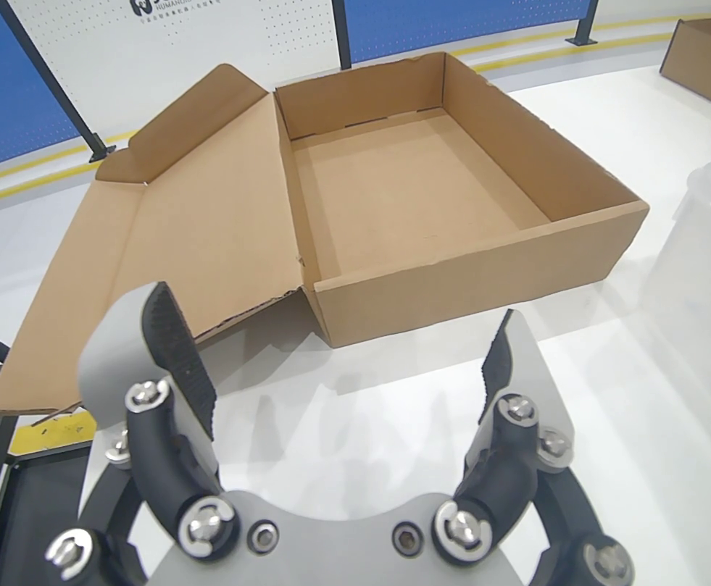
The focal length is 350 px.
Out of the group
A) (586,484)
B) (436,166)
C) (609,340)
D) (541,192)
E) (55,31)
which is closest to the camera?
(586,484)

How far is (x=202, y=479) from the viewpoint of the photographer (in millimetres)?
72

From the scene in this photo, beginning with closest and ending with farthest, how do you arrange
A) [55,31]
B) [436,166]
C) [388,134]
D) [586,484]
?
[586,484] < [436,166] < [388,134] < [55,31]

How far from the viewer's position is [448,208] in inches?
12.87

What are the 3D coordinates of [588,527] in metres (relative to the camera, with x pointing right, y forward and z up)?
(0.051, 0.076, -0.051)

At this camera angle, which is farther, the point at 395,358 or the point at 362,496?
the point at 395,358

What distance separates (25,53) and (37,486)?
1.73 metres

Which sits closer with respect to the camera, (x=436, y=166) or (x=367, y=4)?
(x=436, y=166)

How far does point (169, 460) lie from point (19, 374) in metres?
0.28

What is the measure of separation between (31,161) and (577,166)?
225.7cm

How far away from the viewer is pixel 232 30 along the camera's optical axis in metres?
1.50

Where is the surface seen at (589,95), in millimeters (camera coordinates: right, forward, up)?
(292, 444, 247)

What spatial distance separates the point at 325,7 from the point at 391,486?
2.01m

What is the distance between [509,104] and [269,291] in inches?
10.95

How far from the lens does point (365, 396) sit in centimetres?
22.4

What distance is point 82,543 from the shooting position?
6.4 cm

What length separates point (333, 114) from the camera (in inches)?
16.69

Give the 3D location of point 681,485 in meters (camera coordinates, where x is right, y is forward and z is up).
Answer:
(0.166, 0.175, -0.098)

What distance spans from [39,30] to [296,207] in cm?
190.1

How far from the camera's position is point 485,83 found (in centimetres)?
34.8

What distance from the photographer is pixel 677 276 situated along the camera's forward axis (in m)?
0.21

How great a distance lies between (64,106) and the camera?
1430mm

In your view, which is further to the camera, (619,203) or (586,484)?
(619,203)
